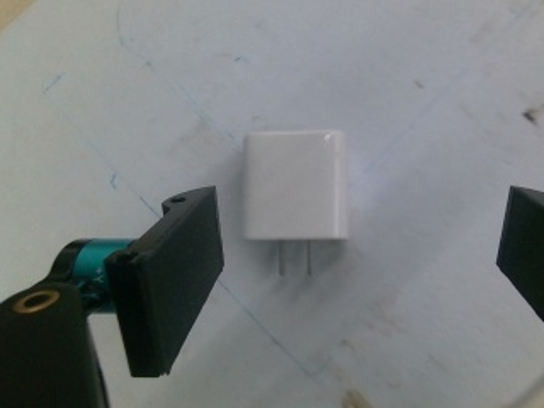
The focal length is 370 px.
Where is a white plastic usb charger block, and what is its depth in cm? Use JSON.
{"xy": [296, 201], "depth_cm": 15.9}
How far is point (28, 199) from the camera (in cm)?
19.5
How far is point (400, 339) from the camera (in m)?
0.173
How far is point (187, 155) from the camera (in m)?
0.194
